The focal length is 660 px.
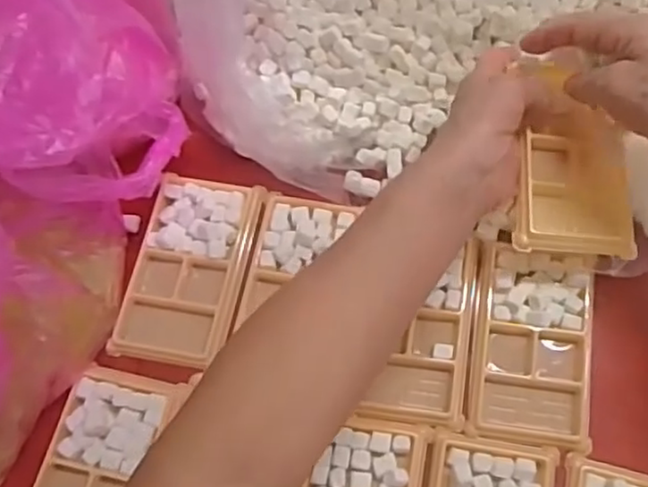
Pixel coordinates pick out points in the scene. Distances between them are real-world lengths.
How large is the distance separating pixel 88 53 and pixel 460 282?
0.894 ft

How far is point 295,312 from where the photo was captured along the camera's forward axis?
32.8cm

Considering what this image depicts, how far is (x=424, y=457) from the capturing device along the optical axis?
1.399 ft

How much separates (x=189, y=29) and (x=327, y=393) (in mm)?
271

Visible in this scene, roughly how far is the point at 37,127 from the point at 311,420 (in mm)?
221

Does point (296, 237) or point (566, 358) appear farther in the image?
point (296, 237)

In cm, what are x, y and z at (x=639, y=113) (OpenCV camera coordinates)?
(17.2, -7.0, 34.3)

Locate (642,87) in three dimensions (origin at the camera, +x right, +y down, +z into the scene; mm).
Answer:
(172, -84, 341)

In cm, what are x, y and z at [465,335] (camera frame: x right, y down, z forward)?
(9.8, 6.2, 44.5)

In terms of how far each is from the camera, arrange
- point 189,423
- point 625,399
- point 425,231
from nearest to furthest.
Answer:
point 189,423, point 425,231, point 625,399

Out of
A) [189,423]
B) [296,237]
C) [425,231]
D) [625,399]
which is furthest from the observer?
[296,237]

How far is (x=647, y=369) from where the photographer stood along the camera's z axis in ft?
1.41

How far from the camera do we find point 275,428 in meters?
0.30

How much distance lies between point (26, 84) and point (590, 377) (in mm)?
392

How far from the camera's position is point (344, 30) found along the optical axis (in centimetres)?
50.1

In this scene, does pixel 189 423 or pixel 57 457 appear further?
pixel 57 457

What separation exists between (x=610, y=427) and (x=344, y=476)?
0.18 meters

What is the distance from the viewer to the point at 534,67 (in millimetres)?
437

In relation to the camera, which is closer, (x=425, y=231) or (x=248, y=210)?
(x=425, y=231)

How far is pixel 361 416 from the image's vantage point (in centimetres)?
43.8

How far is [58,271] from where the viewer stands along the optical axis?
46.2 cm

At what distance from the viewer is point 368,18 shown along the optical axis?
0.51 meters

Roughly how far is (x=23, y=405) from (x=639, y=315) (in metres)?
0.42
